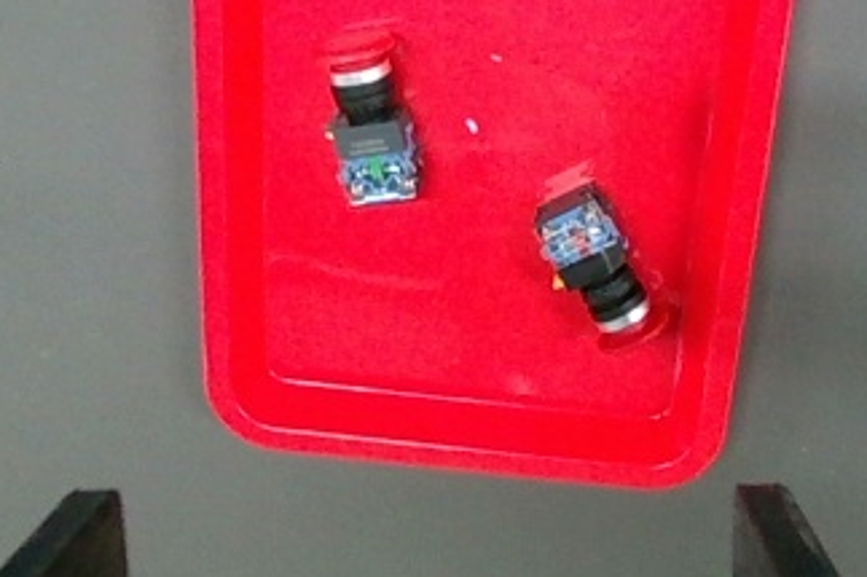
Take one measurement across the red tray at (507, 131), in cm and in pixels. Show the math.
True size ≈ 26.5 cm
Endpoints: (199, 109), (772, 150)
Size in the image = √((772 - 199)² + (150 - 109)²) = 574 px
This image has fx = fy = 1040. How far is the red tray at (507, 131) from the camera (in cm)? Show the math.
Depth = focal length · true size / size in the image = 1040 · 26.5 / 574 = 48.0 cm
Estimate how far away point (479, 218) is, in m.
0.517
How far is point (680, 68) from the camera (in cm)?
48.6
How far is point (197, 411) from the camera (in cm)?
56.7
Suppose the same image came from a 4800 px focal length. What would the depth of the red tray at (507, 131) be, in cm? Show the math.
Depth = focal length · true size / size in the image = 4800 · 26.5 / 574 = 221.6 cm
